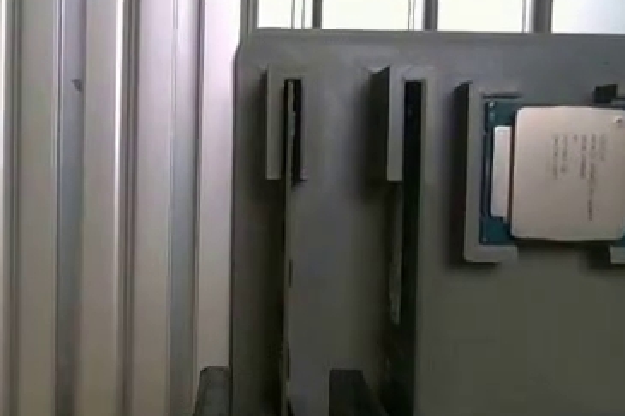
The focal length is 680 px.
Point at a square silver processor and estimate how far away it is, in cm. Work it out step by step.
Position in the image: (574, 149)
Edge pixels: (571, 106), (571, 240)
Size in the image = 240 − 106 = 134 px
Physical size ≈ 4.2 cm
Distance = focal length × physical size ÷ size in the image = 680 × 4.2 ÷ 134 = 21.3 cm
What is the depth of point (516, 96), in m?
0.21
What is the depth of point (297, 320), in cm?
22.8
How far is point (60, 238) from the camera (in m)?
0.23
